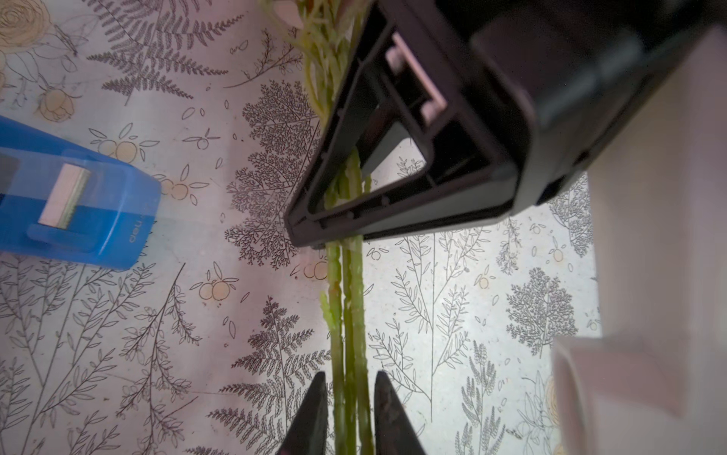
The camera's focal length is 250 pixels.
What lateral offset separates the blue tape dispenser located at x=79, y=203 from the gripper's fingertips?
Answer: left by 121 mm
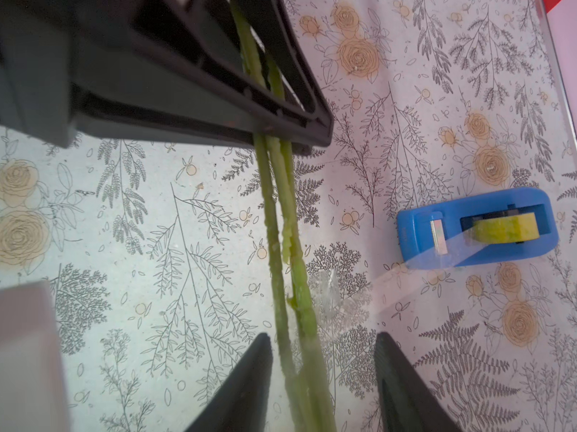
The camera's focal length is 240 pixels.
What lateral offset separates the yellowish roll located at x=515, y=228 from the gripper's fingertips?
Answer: right by 142 mm
